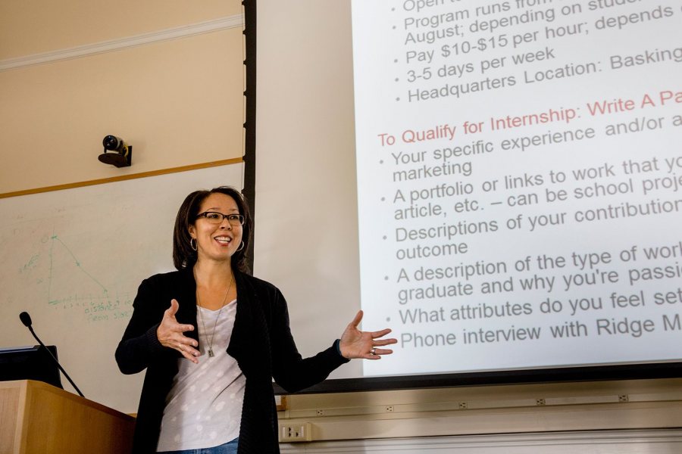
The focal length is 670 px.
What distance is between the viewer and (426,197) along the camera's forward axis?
7.64 ft

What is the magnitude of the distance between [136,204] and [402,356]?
1.59 m

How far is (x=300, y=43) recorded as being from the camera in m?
2.80

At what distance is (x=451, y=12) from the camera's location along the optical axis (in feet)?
8.22

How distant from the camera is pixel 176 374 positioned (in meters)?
1.78

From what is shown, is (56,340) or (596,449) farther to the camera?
(56,340)

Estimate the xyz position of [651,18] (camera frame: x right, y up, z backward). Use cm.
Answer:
(106, 71, -227)

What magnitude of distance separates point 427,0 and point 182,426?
179 centimetres

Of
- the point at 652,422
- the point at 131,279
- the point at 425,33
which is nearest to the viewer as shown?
the point at 652,422

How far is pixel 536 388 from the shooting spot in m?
2.19

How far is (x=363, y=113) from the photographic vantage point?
2.53 metres

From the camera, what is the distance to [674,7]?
2.26m

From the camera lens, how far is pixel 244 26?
315 centimetres

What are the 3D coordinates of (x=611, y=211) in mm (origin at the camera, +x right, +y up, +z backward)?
(864, 50, -2123)

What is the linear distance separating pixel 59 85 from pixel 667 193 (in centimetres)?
297

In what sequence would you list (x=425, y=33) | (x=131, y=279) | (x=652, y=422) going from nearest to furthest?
1. (x=652, y=422)
2. (x=425, y=33)
3. (x=131, y=279)

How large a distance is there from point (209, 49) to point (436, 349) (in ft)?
6.42

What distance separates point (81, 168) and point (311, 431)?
5.97 feet

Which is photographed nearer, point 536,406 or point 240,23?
point 536,406

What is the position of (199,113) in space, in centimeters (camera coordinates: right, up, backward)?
(-68, 55, -320)

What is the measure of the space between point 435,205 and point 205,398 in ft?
3.38

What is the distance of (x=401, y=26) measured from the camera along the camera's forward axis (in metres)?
2.57

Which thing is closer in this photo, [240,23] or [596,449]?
[596,449]
